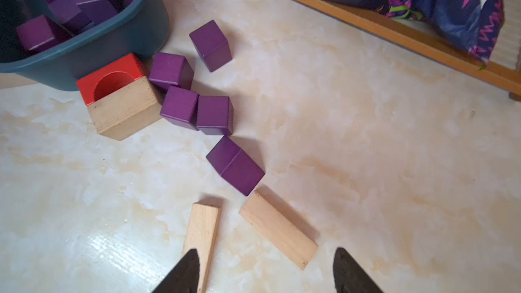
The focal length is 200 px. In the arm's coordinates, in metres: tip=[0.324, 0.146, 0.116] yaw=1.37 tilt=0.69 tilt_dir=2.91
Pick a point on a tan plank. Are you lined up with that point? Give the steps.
Tan plank: pixel (200, 237)
Spot straight below the gripper: (262, 229)
Offset right in the picture ≈ -0.055 m
Offset up in the picture ≈ -0.006 m
Picture right, in the arm's axes = (cos(yaw), sin(yaw)) = (cos(1.37), sin(1.37)) = (0.199, 0.980)
Picture up, in the arm's axes = (-sin(yaw), cos(yaw)) = (-0.980, 0.199)
Move = offset right × picture right + offset up × picture up = -0.055 × (0.199, 0.980) + (-0.006) × (-0.980, 0.199) = (-0.005, -0.055) m
Goal = tip + move = (0.324, 0.146) + (-0.005, -0.055) = (0.319, 0.091) m
Distance to move = √((-0.005)² + (-0.055)²) = 0.055 m
Lined up (within 0.02 m)? 0.055 ≥ 0.02, so no
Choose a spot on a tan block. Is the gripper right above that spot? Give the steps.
Tan block: pixel (278, 229)
Spot straight below the gripper: (262, 229)
Offset right in the picture ≈ 0.015 m
Offset up in the picture ≈ 0.000 m
Picture right, in the arm's axes = (cos(yaw), sin(yaw)) = (cos(1.37), sin(1.37)) = (0.199, 0.980)
Picture up, in the arm's axes = (-sin(yaw), cos(yaw)) = (-0.980, 0.199)
Move = offset right × picture right + offset up × picture up = 0.015 × (0.199, 0.980) + 0.000 × (-0.980, 0.199) = (0.003, 0.015) m
Goal = tip + move = (0.324, 0.146) + (0.003, 0.015) = (0.327, 0.161) m
Distance to move = √(0.003² + 0.015²) = 0.015 m
Lined up (within 0.02 m)? 0.015 < 0.02, so yes
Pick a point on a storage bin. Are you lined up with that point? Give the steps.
Storage bin: pixel (124, 37)
Spot straight below the gripper: (262, 229)
Offset right in the picture ≈ -0.126 m
Offset up in the picture ≈ 0.156 m
Picture right, in the arm's axes = (cos(yaw), sin(yaw)) = (cos(1.37), sin(1.37)) = (0.199, 0.980)
Picture up, in the arm's axes = (-sin(yaw), cos(yaw)) = (-0.980, 0.199)
Move = offset right × picture right + offset up × picture up = -0.126 × (0.199, 0.980) + 0.156 × (-0.980, 0.199) = (-0.178, -0.092) m
Goal = tip + move = (0.324, 0.146) + (-0.178, -0.092) = (0.146, 0.054) m
Distance to move = √((-0.178)² + (-0.092)²) = 0.200 m
Lined up (within 0.02 m)? 0.200 ≥ 0.02, so no
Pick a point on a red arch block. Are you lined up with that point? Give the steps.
Red arch block: pixel (111, 77)
Spot straight below the gripper: (262, 229)
Offset right in the picture ≈ -0.148 m
Offset up in the picture ≈ 0.132 m
Picture right, in the arm's axes = (cos(yaw), sin(yaw)) = (cos(1.37), sin(1.37)) = (0.199, 0.980)
Picture up, in the arm's axes = (-sin(yaw), cos(yaw)) = (-0.980, 0.199)
Move = offset right × picture right + offset up × picture up = -0.148 × (0.199, 0.980) + 0.132 × (-0.980, 0.199) = (-0.159, -0.119) m
Goal = tip + move = (0.324, 0.146) + (-0.159, -0.119) = (0.165, 0.027) m
Distance to move = √((-0.159)² + (-0.119)²) = 0.199 m
Lined up (within 0.02 m)? 0.199 ≥ 0.02, so no
